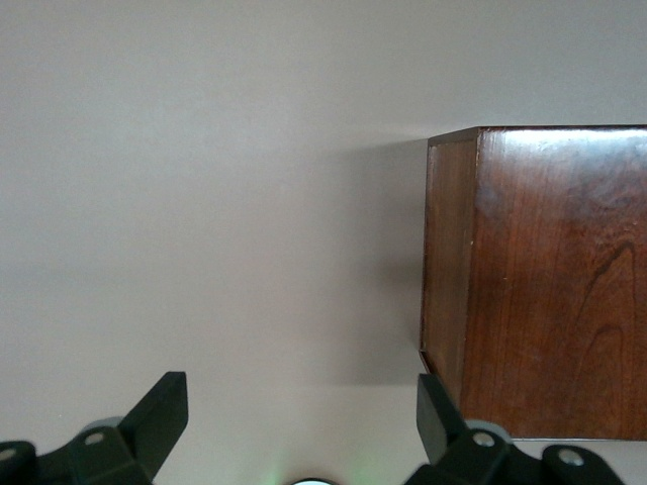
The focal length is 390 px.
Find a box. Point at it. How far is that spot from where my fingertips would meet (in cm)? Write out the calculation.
Where the fingertips would meet: at (302, 394), depth: about 16.4 cm
Box: at (546, 282), depth: about 40.6 cm
Ahead = object depth - fingertip depth = 40.6 - 16.4 = 24.2 cm
Right of the fingertips: about 23.9 cm
Down from the fingertips: about -2.5 cm
Straight-line distance = sqrt(ahead^2 + right^2 + down^2) = sqrt(24.2^2 + 23.9^2 + (-2.5)^2) = 34.1 cm
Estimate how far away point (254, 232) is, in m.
0.617
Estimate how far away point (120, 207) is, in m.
0.613
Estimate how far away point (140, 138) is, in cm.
59.0
